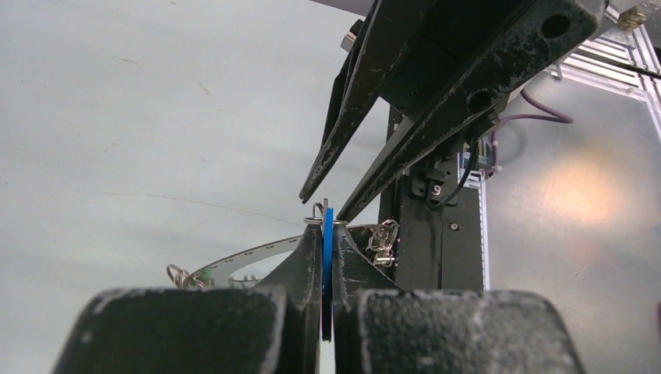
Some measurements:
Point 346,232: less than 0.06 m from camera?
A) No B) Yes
A
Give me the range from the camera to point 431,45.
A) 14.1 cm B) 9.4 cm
A
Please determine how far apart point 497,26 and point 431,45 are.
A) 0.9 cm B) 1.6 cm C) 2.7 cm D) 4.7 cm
C
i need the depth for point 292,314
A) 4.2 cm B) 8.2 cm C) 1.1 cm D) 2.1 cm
A
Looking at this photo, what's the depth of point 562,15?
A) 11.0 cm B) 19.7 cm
A
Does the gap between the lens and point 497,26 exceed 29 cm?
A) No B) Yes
A
